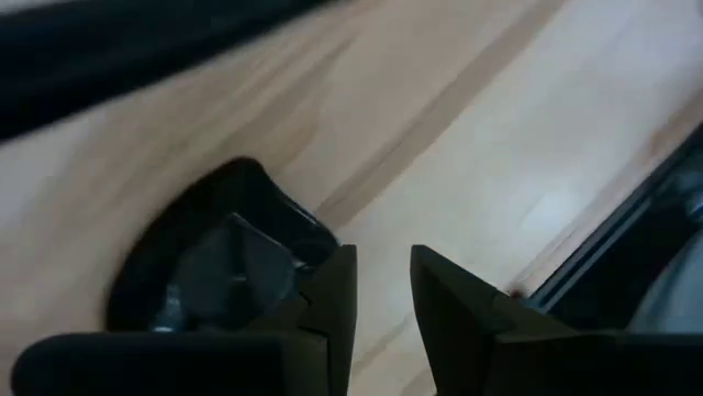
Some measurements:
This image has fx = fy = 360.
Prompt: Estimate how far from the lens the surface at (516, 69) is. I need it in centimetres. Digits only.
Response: 18.1

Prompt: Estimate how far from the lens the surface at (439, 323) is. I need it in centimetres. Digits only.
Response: 8.1

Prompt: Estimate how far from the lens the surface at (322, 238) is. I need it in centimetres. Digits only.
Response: 16.8

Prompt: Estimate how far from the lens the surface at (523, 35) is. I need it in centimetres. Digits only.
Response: 17.7

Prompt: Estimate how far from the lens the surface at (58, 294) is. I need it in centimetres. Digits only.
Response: 14.2

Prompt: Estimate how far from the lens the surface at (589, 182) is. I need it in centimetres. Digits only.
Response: 21.7

